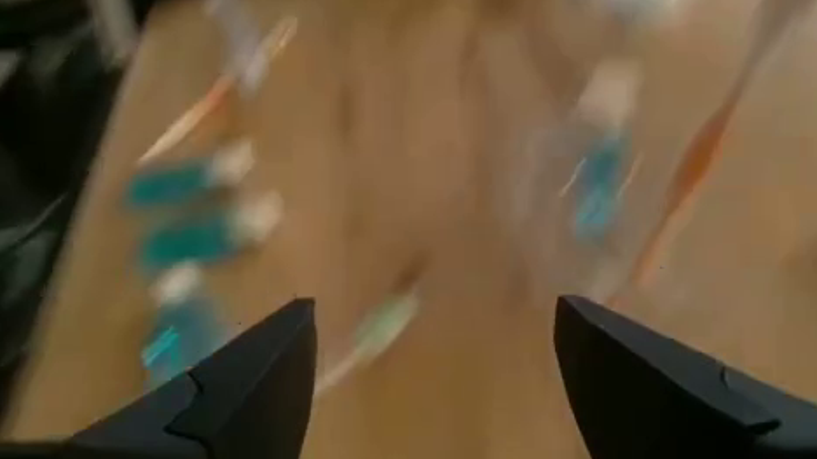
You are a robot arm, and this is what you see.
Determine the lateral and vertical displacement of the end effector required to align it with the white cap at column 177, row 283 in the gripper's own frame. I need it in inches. left by 5.8, then down by 4.3
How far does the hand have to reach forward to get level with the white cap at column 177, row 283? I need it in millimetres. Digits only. 228
